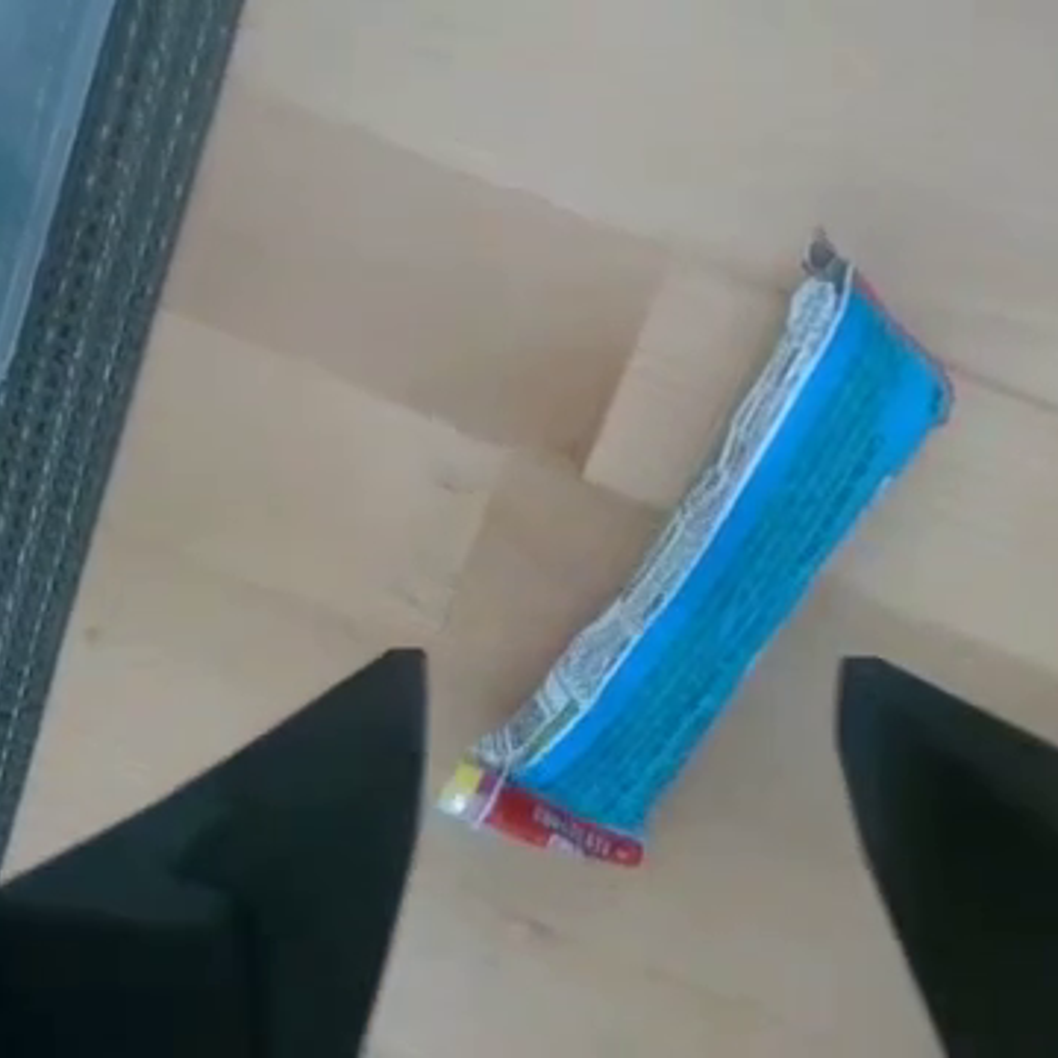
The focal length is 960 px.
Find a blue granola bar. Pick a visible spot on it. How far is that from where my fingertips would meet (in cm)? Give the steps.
Where the fingertips would meet: at (640, 691), depth ≈ 10.9 cm
Blue granola bar: at (712, 592), depth ≈ 17.4 cm
Ahead = object depth − fingertip depth = 17.4 − 10.9 = 6.5 cm
Right of the fingertips ≈ 2.0 cm
Down from the fingertips ≈ -0.7 cm
Straight-line distance = √(ahead² + right² + down²) = √(6.5² + 2.0² + (-0.7)²) = 6.8 cm
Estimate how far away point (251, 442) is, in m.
0.197
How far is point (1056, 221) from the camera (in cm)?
17.1
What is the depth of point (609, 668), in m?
0.179
